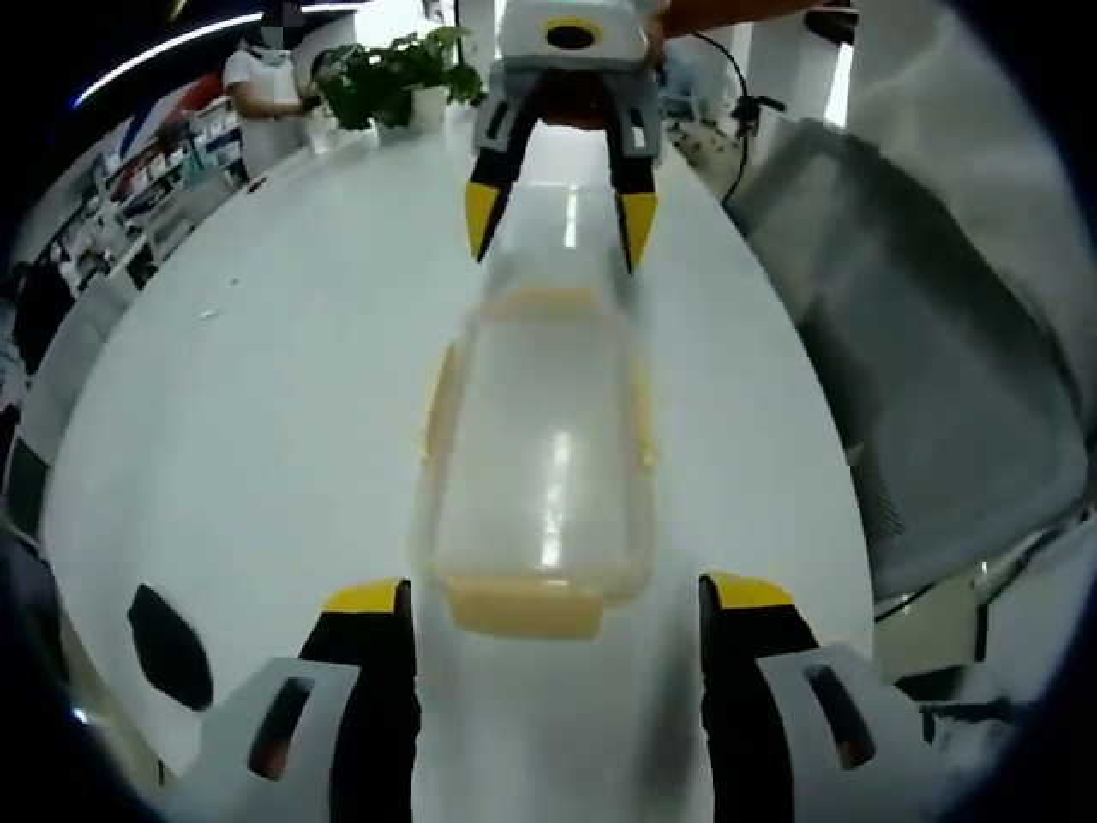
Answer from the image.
| width across the food container located at (535,518) | 11.7 centimetres. |
